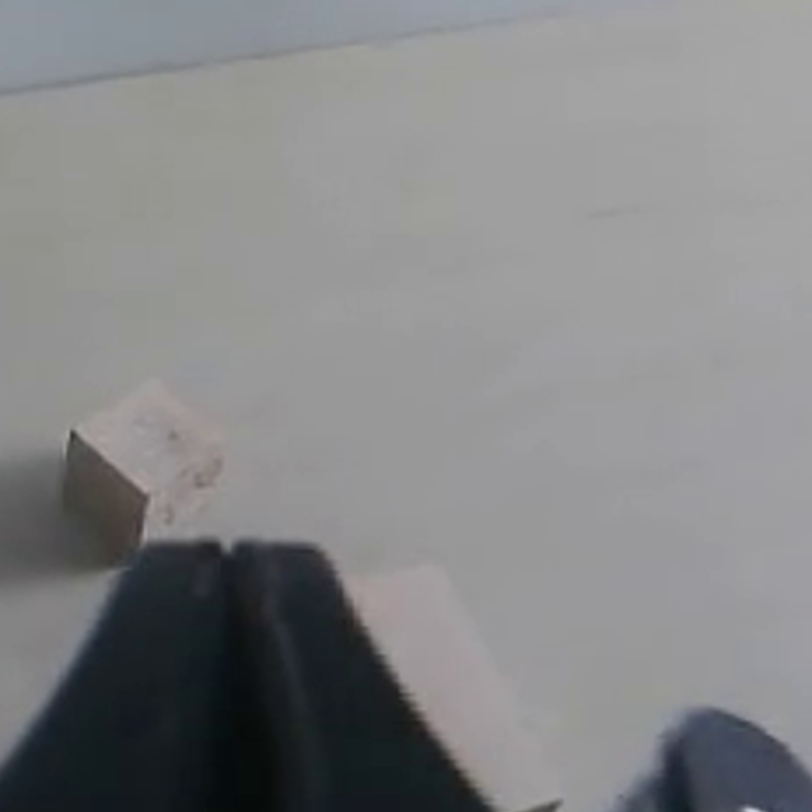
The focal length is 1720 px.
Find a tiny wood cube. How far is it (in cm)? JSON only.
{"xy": [145, 467], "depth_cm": 58.5}
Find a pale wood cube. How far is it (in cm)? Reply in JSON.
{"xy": [460, 694], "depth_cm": 49.0}
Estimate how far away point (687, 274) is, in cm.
76.5
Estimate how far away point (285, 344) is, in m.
0.69
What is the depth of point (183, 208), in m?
0.74
